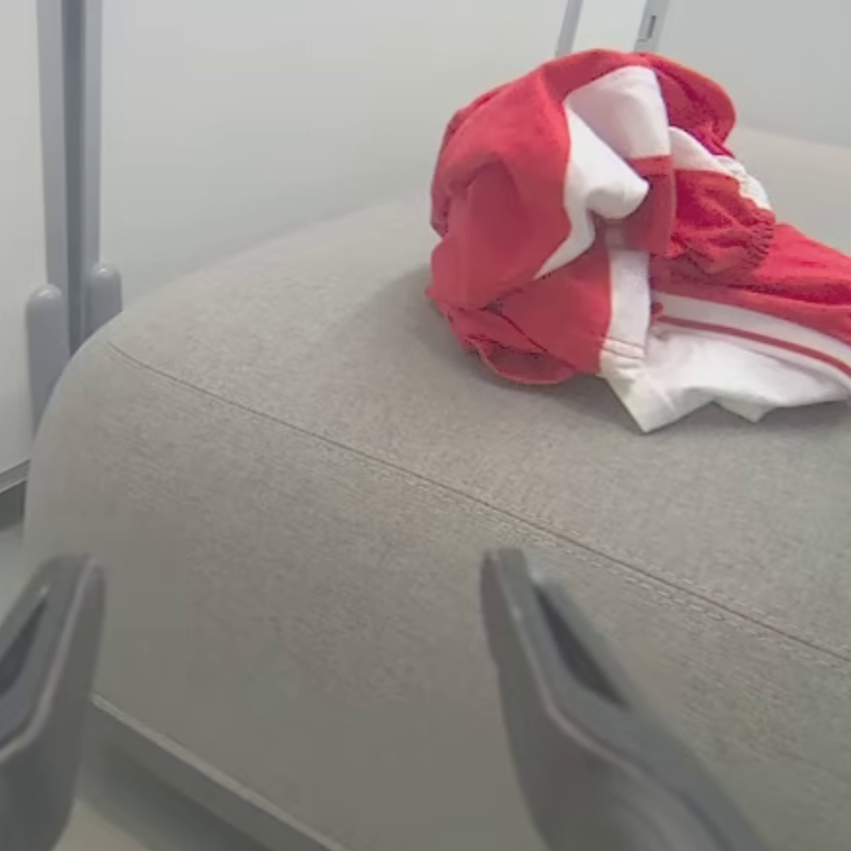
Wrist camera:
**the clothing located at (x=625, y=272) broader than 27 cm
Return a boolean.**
false

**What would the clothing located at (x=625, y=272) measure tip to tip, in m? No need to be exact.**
Estimated 0.19 m.

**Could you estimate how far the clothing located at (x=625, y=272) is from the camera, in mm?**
The depth is 429 mm.

